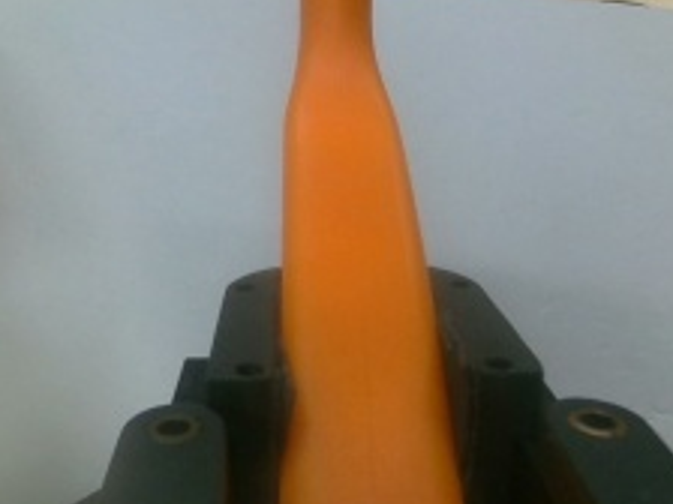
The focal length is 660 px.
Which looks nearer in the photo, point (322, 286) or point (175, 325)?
point (322, 286)

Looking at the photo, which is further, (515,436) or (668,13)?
(668,13)

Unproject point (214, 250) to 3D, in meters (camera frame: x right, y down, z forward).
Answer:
(-0.043, 0.000, 0.229)

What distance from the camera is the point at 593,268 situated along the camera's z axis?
21.5 cm

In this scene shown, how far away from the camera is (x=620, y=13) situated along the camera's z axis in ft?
1.045

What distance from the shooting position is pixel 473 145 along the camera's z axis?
26.0cm

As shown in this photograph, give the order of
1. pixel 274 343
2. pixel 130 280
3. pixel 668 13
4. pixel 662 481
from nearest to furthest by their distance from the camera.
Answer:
pixel 662 481
pixel 274 343
pixel 130 280
pixel 668 13

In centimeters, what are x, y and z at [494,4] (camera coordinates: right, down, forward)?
(7.7, -12.1, 33.2)

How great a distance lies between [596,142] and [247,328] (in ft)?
0.680

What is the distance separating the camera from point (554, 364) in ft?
0.627

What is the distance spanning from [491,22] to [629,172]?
0.115m

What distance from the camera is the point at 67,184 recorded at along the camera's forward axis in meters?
0.260

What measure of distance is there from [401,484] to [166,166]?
0.695ft

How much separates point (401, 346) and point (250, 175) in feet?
0.583

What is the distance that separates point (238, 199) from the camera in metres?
0.247

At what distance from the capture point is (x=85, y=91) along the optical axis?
0.307 metres

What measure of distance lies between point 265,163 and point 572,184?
0.376 feet

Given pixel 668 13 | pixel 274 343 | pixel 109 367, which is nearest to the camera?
pixel 274 343

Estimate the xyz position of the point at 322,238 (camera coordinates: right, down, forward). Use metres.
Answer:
(-0.002, -0.002, 0.106)

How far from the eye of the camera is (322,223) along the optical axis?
110 mm

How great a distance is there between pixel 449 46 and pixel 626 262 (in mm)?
142

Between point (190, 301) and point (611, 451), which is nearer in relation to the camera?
point (611, 451)

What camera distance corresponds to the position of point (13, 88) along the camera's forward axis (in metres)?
0.313
